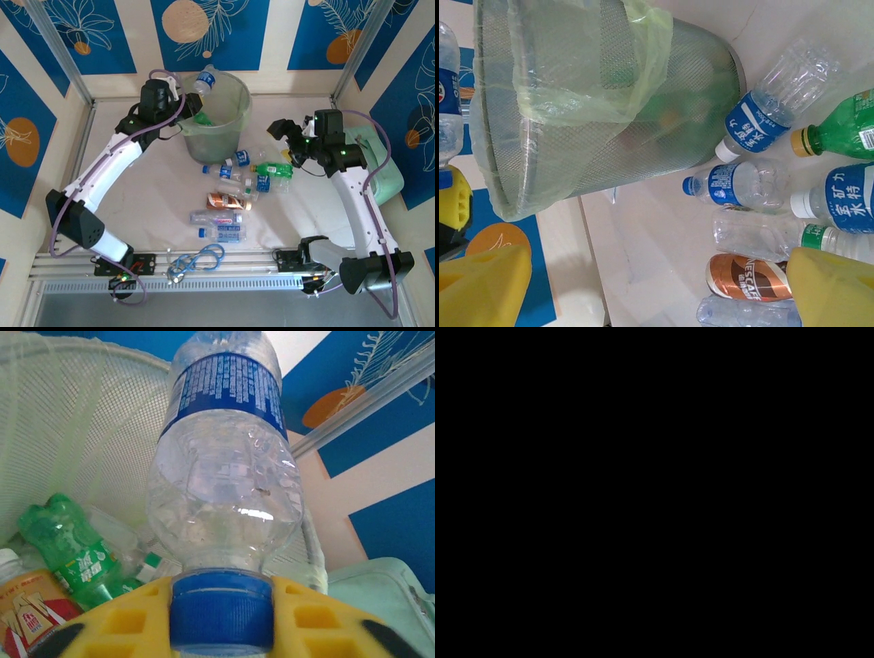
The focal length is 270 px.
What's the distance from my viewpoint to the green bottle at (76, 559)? 28.5cm
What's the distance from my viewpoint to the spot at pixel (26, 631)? 22.9cm
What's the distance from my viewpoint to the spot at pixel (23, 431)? 18.6cm
